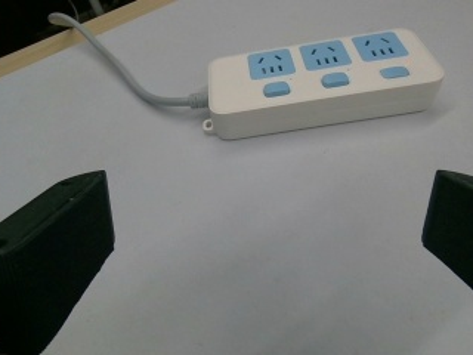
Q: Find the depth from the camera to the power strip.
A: The distance between the lens and the power strip is 22.9 centimeters.
